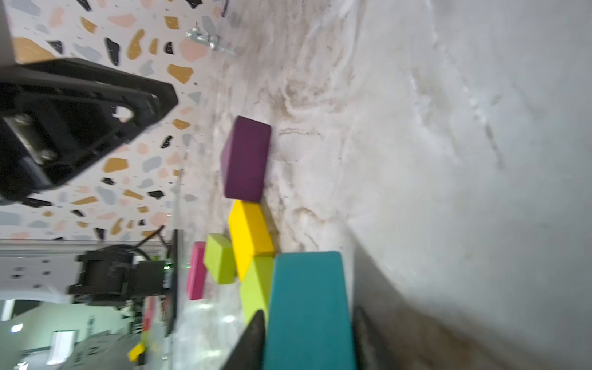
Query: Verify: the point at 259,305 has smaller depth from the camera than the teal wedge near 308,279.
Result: no
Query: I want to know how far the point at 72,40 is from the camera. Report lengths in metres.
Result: 0.519 m
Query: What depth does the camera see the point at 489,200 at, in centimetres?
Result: 6.3 cm
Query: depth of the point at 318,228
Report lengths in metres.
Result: 0.126 m
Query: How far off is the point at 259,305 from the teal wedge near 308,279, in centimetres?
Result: 6.0 cm
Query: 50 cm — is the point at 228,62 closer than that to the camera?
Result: yes
